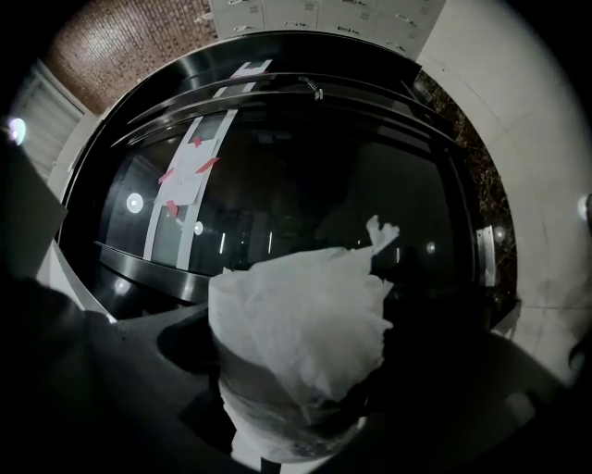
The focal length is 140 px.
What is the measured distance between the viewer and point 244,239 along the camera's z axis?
0.381 metres

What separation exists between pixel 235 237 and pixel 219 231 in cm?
5.6

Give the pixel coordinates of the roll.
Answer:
[297,343]

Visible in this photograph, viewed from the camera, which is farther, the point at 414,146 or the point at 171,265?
the point at 414,146

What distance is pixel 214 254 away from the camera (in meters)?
0.373

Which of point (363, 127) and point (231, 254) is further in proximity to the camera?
point (363, 127)

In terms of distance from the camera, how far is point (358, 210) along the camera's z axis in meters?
0.387

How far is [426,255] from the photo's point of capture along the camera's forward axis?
1.166 feet

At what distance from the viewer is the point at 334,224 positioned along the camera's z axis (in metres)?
0.382

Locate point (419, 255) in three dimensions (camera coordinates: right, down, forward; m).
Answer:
(0.385, 0.060, 0.356)

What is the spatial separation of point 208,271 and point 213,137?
53.5cm

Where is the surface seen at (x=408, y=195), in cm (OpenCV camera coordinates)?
(38.0, -13.8, 39.4)

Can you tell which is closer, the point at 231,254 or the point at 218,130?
the point at 231,254

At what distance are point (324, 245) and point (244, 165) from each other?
14.62 inches

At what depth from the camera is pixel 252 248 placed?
0.375 meters

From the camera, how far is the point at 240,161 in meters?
0.432

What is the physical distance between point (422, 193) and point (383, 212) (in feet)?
0.695

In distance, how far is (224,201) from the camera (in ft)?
1.326
